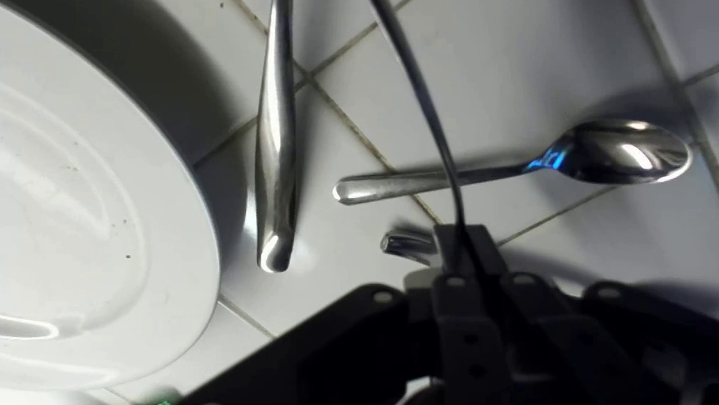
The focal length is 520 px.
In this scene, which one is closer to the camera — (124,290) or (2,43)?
(2,43)

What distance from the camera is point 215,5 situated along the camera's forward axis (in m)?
0.175

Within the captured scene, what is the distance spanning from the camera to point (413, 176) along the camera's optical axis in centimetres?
20.9

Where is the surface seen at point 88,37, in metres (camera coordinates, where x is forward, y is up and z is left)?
(0.185, 0.058, 0.095)

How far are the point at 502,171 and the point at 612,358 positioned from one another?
0.118 m

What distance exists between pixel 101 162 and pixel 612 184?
19.3cm

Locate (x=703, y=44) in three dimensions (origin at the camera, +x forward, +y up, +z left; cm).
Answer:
(17.3, 5.3, -11.6)

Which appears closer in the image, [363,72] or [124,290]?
[363,72]

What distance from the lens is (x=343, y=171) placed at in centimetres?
21.2

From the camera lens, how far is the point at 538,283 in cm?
12.7

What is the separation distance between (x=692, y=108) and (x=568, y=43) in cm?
5.4

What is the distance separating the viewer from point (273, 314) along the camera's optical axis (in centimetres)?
26.5

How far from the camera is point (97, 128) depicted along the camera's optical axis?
186 millimetres

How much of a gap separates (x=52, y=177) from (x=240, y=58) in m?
0.094

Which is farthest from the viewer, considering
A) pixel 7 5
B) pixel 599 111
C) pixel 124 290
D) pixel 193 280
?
pixel 124 290

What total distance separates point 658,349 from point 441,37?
116mm

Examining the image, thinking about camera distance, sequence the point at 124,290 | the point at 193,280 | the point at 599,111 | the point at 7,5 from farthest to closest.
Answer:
the point at 124,290, the point at 193,280, the point at 599,111, the point at 7,5

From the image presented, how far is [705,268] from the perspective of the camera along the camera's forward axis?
23.2 centimetres

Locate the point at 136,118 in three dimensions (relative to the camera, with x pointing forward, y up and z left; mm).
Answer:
(177, 28, 75)

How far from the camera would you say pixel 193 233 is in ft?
0.683

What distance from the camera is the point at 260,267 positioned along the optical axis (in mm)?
238

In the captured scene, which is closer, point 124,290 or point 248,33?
point 248,33
